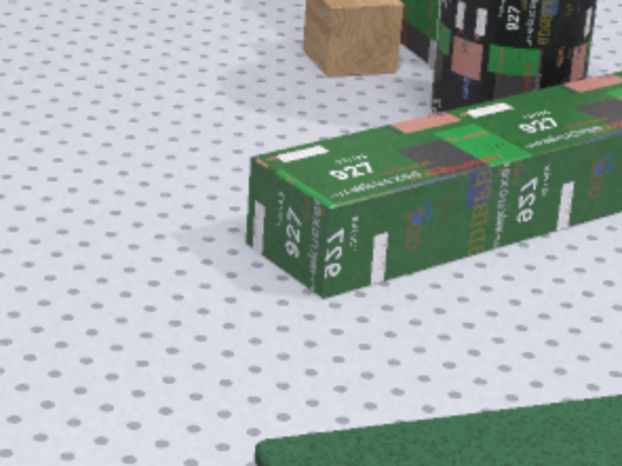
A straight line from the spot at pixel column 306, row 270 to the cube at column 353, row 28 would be 0.212 m long.
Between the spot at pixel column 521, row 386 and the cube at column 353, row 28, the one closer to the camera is the spot at pixel column 521, row 386.
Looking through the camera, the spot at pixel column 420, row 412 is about 0.546 m away.
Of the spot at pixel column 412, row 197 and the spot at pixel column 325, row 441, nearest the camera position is the spot at pixel column 325, row 441.
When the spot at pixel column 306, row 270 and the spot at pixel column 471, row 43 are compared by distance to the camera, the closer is the spot at pixel column 306, row 270.
